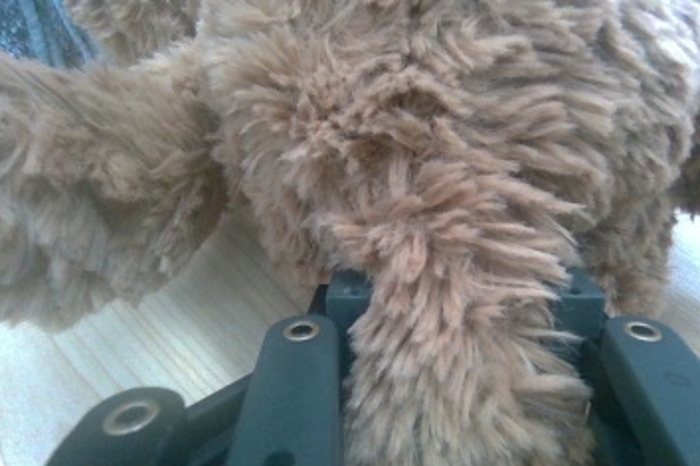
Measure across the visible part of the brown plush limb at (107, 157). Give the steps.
Physical span ≈ 5.3 cm
Opposite edges: (107, 68), (107, 301)
Span in pixels = 301 − 68 = 233 px
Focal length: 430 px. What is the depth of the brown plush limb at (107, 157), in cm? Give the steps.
Depth = focal length × physical span ÷ span in pixels = 430 × 5.3 ÷ 233 = 9.8 cm
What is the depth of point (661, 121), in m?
0.075
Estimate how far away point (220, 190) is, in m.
0.121
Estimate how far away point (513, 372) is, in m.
0.069
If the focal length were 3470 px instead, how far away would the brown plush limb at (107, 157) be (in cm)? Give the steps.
Depth = focal length × physical span ÷ span in pixels = 3470 × 5.3 ÷ 233 = 78.9 cm
